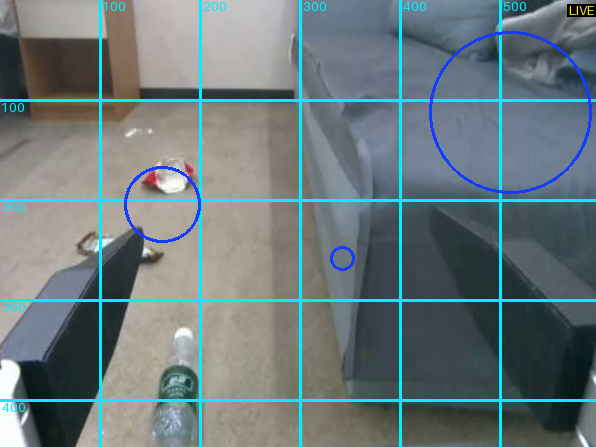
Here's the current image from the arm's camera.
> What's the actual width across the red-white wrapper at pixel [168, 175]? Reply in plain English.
For the red-white wrapper at pixel [168, 175], the width is 111 mm.
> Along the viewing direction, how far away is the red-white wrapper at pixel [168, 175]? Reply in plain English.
As far as I can tell, the red-white wrapper at pixel [168, 175] is 1098 mm from the camera.
